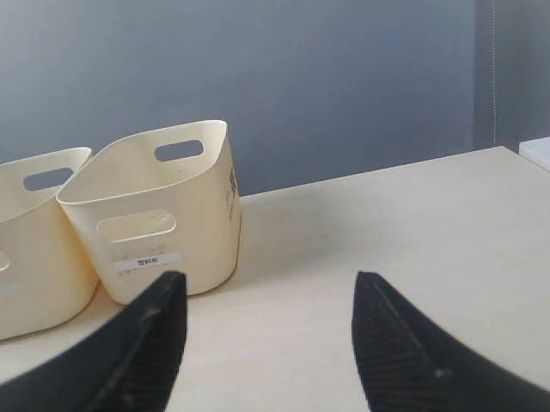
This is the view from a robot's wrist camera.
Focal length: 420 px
what depth is the dark grey wall at pixel (301, 77) at
Give it in cm. Format: JSON
=> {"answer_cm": 91.7}
Identify whichever of point (442, 276) and point (124, 334) lies farther from the camera. Format: JSON
=> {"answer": "point (442, 276)"}
which one is more distant point (436, 315) or point (70, 346)
Format: JSON
=> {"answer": "point (70, 346)"}
how far away is point (333, 326) from the camera in this shot
Give it in cm. Format: JSON
=> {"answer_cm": 39.7}
does the camera sit more than 60 cm from point (471, 37)
Format: JSON
=> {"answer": true}
I'm wondering how far point (378, 251) is from the dark grey wall at pixel (301, 77). Give it in cm. Format: JSON
=> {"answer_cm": 53.4}
Tell me the distance between the camera and point (378, 251). Give it in cm. Format: JSON
=> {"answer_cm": 48.9}
How far from point (442, 276) is point (70, 346)? Give it in cm. Format: JSON
=> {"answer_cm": 39.0}
